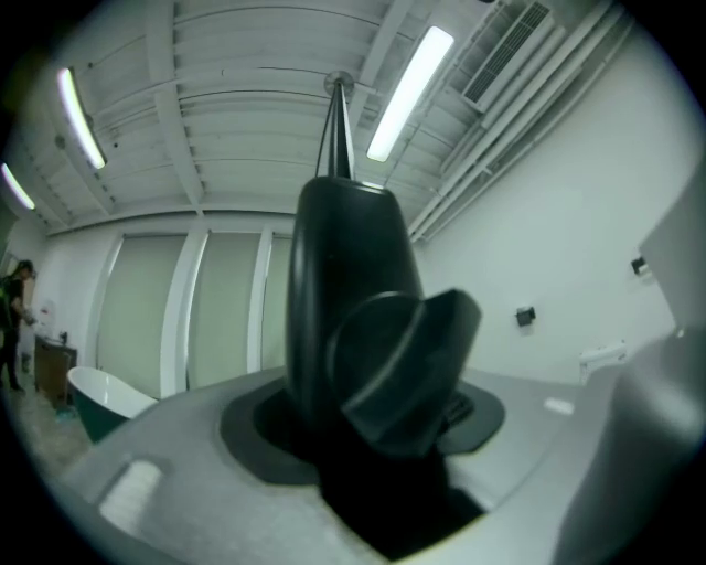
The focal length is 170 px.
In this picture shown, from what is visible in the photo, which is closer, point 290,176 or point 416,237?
point 290,176

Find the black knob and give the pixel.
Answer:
(397,364)

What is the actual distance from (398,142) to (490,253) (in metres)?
1.44

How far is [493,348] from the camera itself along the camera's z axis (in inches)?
52.16

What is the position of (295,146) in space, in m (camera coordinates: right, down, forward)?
(-0.583, -1.248, 1.227)

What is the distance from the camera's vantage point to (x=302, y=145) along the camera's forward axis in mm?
1232

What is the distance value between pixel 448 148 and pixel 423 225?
0.97 m

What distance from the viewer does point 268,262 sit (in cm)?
173.3

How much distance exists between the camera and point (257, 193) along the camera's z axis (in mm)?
1627

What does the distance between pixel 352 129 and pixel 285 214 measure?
1263mm

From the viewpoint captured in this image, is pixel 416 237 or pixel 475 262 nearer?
pixel 475 262

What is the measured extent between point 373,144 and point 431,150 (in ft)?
2.43

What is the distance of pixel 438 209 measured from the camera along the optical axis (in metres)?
1.74

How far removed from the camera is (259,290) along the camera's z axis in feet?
5.10

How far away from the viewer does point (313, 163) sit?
1.43m

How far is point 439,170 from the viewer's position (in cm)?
157.6

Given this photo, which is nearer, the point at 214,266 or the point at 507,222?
the point at 507,222

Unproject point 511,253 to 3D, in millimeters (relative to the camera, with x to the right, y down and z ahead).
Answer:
(1452, -267, 1236)
